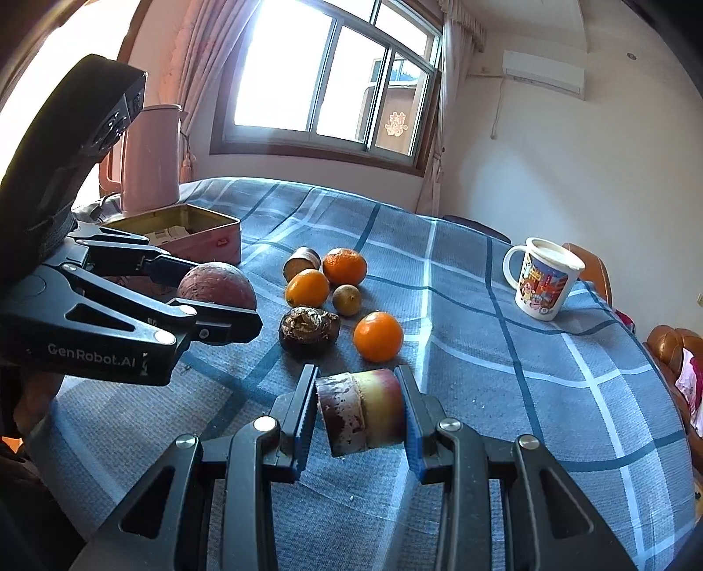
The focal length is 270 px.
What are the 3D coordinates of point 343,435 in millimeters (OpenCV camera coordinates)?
(-4, 45, 84)

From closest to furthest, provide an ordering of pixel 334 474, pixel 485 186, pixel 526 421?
pixel 334 474, pixel 526 421, pixel 485 186

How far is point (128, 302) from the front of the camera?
0.076 metres

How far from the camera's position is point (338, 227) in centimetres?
41.5

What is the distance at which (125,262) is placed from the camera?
0.378ft

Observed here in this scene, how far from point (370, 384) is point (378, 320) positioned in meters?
0.098

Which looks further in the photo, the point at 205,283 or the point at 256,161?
the point at 256,161

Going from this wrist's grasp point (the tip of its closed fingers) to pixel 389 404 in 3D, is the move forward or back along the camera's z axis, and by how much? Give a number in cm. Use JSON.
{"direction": "back", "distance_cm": 3.9}

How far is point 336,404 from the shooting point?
0.087 meters

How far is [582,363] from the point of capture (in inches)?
8.78

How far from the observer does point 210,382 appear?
0.474 feet

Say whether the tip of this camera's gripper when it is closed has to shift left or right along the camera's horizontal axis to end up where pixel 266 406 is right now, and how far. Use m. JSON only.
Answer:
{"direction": "left", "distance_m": 0.052}

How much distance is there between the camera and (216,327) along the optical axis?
11.0 centimetres

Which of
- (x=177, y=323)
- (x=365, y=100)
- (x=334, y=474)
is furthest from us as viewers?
(x=365, y=100)

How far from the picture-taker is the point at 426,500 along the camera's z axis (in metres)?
0.106

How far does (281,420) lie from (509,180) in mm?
2558

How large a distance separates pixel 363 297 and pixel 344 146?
1.667 m

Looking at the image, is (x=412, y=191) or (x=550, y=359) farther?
(x=412, y=191)

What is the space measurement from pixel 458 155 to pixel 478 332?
2.531 m

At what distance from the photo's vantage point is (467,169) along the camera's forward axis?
215.2 centimetres

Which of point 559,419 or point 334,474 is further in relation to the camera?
point 559,419

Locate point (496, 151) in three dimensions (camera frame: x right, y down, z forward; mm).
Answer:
(1271, -1360, 1899)

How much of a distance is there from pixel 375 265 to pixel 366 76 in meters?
1.827

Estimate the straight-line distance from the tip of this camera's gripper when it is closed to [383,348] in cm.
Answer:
5.7

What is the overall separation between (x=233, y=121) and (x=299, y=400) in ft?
4.590

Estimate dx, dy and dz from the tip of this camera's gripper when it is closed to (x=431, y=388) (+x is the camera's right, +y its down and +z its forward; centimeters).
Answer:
(5.1, 2.2, 4.5)

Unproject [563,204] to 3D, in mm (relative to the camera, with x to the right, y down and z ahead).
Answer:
(1740, -821, 1629)
